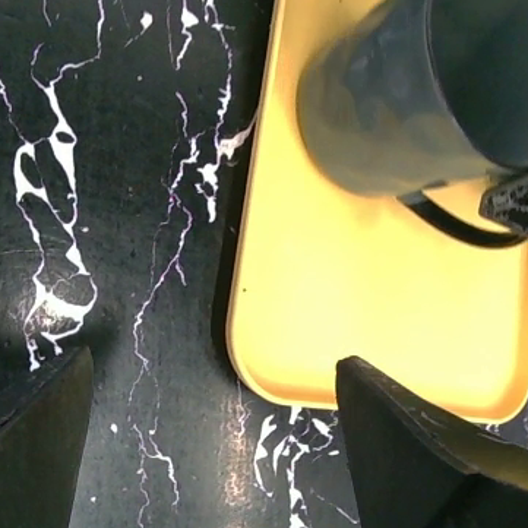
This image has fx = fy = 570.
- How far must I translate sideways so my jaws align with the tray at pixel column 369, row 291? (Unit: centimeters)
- 7.9 centimeters right
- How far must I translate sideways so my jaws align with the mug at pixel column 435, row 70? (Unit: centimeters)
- 7.7 centimeters right
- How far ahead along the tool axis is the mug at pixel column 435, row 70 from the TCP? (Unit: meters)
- 0.113 meters
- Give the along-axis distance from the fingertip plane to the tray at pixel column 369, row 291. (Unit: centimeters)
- 11.8 centimeters
